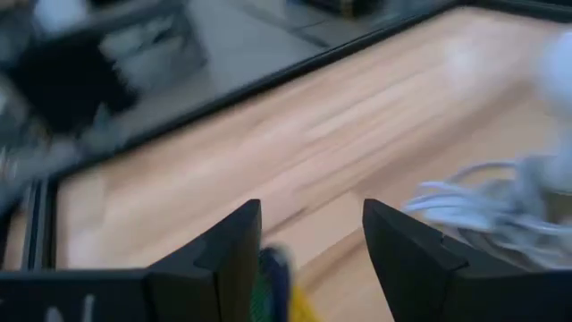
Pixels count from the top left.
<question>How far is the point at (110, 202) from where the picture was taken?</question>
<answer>Estimated at 349 mm.</answer>
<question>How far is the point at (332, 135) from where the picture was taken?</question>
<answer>Estimated at 388 mm.</answer>
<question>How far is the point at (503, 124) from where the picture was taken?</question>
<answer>Estimated at 368 mm.</answer>
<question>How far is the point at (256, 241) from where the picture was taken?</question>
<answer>Estimated at 94 mm.</answer>
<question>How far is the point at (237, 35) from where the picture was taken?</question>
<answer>Estimated at 2879 mm.</answer>
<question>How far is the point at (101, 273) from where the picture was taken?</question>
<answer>Estimated at 35 mm.</answer>
